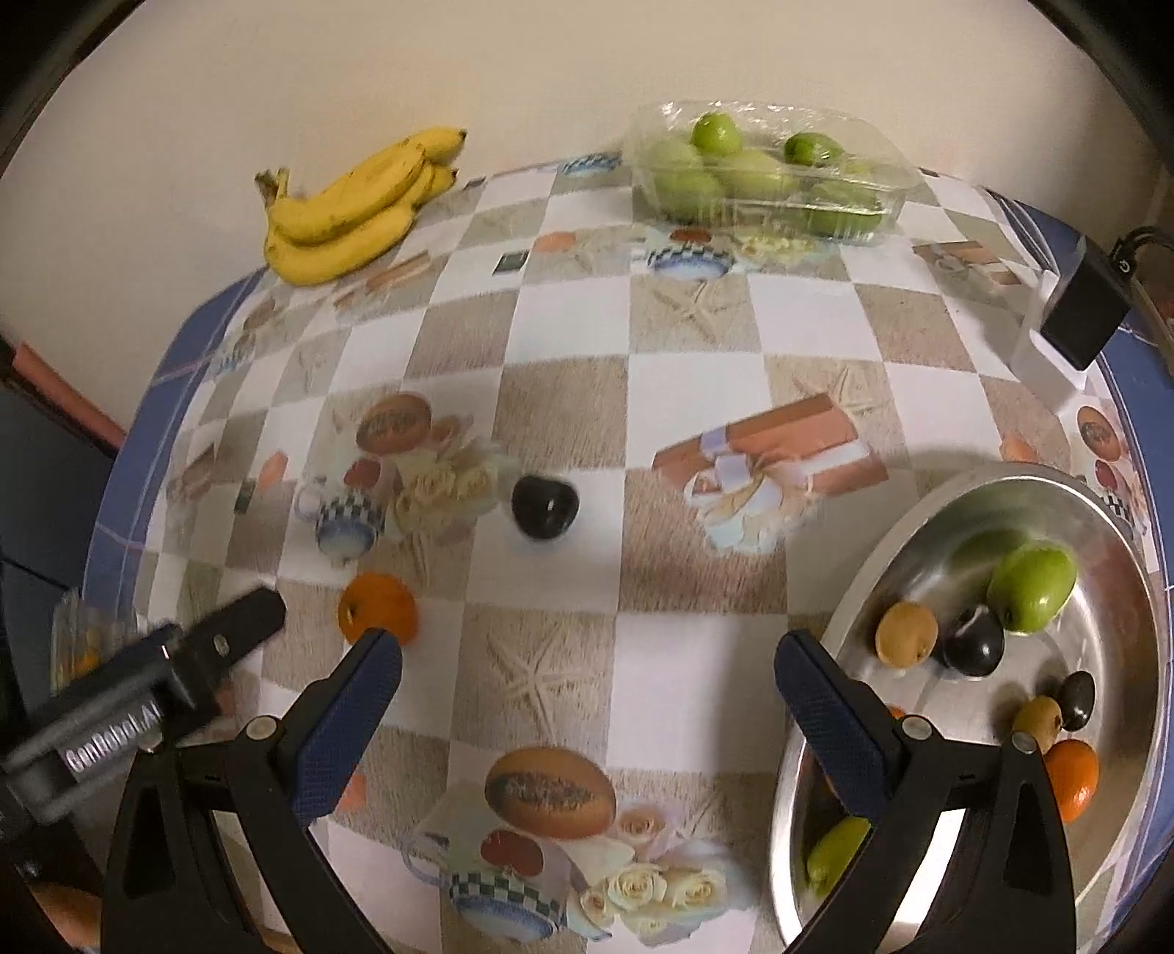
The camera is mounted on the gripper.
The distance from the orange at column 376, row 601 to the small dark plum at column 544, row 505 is 8 cm.
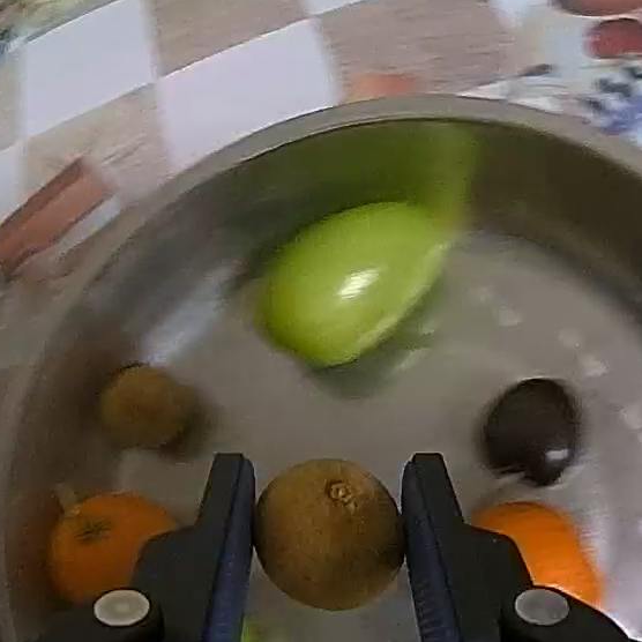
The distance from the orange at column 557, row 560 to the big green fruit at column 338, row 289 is 9 cm.
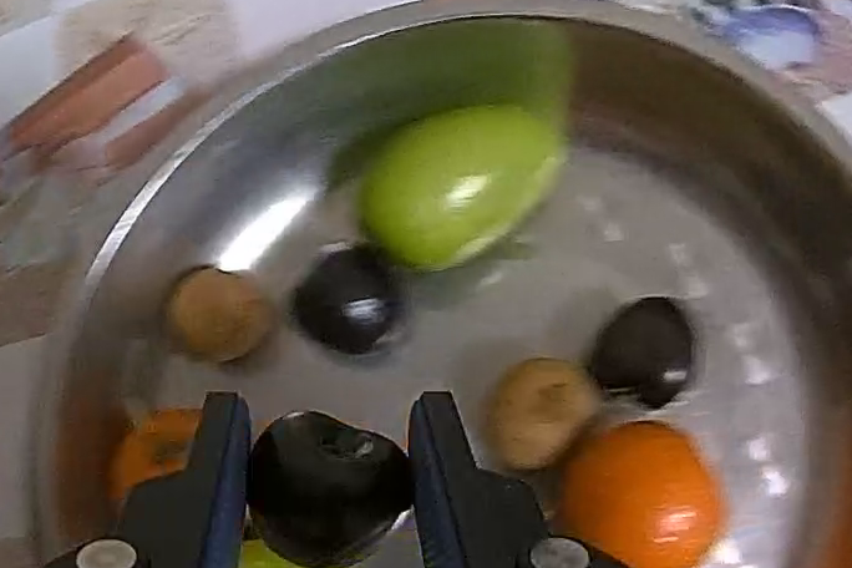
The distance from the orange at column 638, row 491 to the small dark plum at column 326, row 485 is 7 cm.
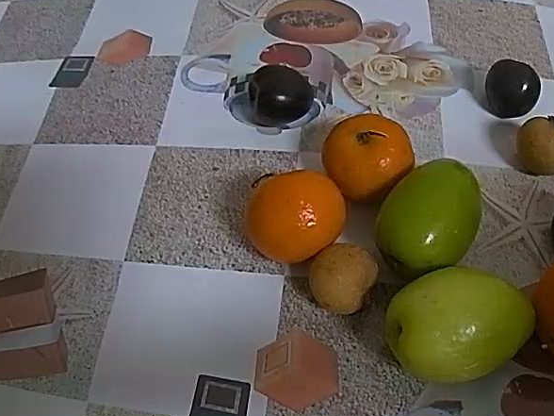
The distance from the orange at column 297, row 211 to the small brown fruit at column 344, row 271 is 3 cm.
